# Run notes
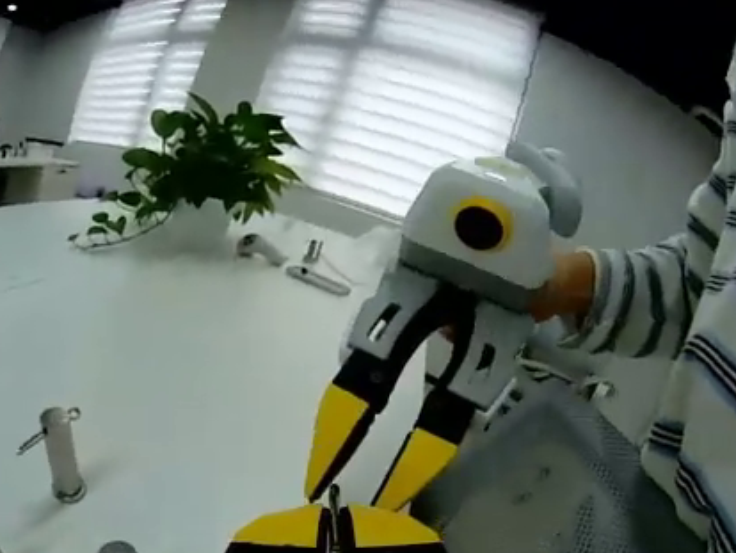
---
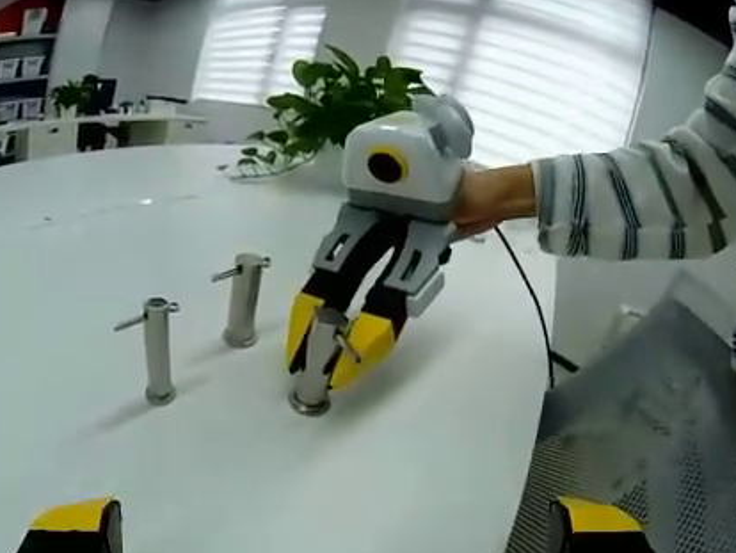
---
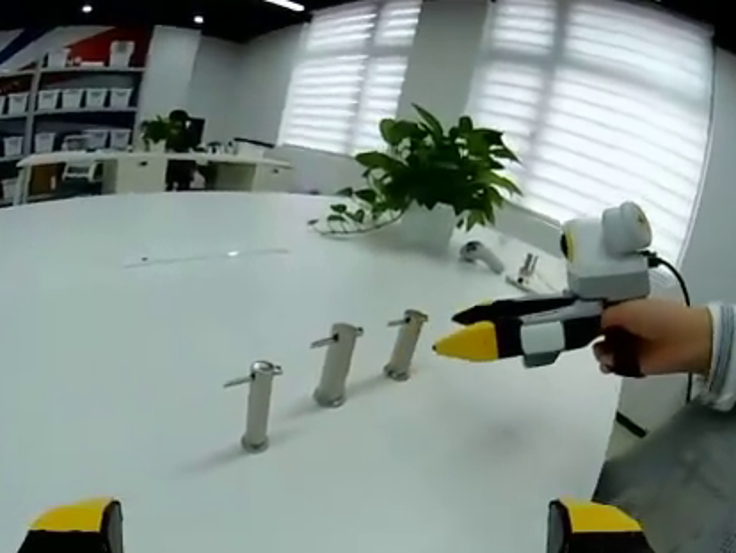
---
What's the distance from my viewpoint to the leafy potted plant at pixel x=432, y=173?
0.9m
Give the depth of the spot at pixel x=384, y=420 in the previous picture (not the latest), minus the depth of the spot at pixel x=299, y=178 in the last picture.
-3.7m
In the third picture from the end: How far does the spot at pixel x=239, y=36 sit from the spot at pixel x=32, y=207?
2.4m
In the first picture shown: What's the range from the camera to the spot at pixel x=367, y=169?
2.4m
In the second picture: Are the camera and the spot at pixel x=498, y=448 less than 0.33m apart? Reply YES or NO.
YES
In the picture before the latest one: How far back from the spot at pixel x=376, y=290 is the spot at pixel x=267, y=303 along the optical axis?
0.1m
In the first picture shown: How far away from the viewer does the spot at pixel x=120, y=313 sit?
0.4m
